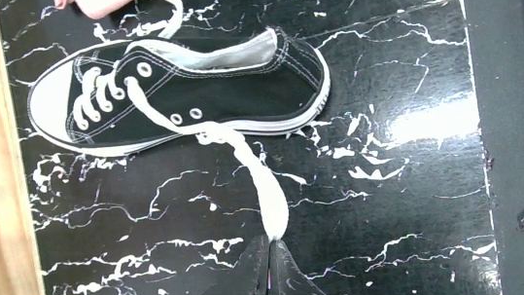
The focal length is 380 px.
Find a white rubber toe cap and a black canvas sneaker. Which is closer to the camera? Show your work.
White rubber toe cap: pixel (50, 108), depth: about 30.3 cm
Black canvas sneaker: pixel (263, 85), depth: about 22.6 cm
Compare the depths: 22.6 < 30.3
Closer to the camera: black canvas sneaker
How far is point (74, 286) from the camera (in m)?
0.361
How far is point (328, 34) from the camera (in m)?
0.266
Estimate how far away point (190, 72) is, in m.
0.237
